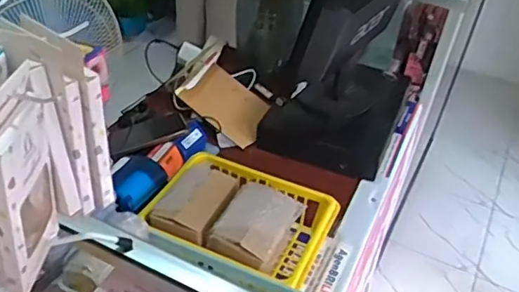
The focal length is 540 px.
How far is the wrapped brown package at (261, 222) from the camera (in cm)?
75.6
